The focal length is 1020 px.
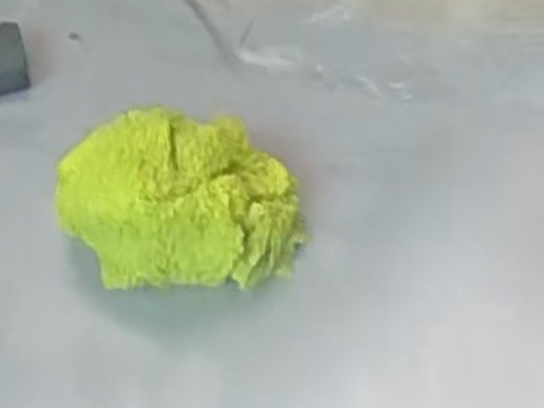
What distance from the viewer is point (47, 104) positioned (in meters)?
0.66

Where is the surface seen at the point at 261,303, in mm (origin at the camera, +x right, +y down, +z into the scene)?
(-6, 53, 547)

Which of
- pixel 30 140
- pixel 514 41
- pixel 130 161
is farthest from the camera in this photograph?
pixel 514 41

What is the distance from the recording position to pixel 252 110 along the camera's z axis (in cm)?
66.4

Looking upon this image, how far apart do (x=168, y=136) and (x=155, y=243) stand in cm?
5.5

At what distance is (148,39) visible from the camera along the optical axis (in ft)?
2.39

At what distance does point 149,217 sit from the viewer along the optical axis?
19.79 inches

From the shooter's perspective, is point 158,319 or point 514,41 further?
point 514,41

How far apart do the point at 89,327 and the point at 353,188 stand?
0.17 meters

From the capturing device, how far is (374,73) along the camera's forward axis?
70.3 centimetres

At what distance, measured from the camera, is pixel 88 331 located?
528 millimetres

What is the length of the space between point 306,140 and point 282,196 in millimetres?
74

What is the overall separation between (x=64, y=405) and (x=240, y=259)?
0.385ft

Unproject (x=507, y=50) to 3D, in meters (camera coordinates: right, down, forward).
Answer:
(0.160, -0.105, 0.707)

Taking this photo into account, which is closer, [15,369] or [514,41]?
[15,369]

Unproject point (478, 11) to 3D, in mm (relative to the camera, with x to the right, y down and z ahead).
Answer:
(143, -134, 719)

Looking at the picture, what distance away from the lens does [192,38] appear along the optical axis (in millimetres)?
727

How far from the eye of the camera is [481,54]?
2.308 ft

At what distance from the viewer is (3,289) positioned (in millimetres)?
530

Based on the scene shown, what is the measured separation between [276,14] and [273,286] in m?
0.26

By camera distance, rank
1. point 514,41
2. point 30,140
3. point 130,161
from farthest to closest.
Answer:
point 514,41, point 30,140, point 130,161

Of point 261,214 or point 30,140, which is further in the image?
point 30,140

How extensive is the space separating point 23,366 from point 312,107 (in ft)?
0.86
